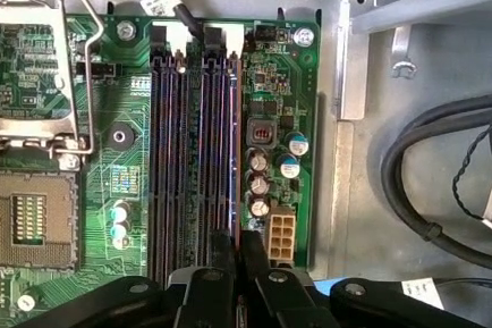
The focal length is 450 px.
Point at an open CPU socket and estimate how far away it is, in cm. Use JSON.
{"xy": [28, 218], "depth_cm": 18.9}
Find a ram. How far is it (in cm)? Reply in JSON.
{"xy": [236, 168], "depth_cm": 17.7}
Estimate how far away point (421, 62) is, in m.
0.196
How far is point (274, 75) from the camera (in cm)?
18.4
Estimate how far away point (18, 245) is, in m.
0.189
